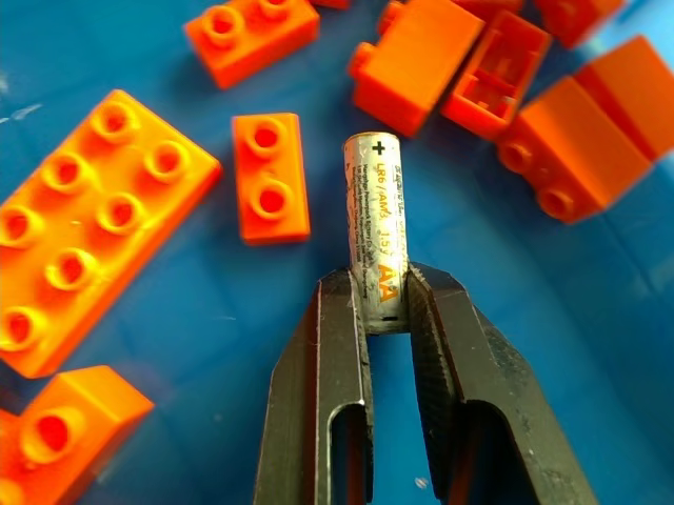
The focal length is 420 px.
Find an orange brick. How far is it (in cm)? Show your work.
Location: (85, 221)
Opposite edges: (21, 185), (131, 278)
Apparent span = sqrt((131 - 21)^2 + (278 - 185)^2) = 144 px
Actual span: about 3.3 cm
Depth = focal length * actual span / apparent span = 420 * 3.3 / 144 = 9.6 cm
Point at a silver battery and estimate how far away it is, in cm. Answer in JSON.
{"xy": [375, 202], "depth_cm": 9.7}
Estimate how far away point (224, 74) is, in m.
0.112
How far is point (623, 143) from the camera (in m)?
0.104
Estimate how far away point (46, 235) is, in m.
0.095
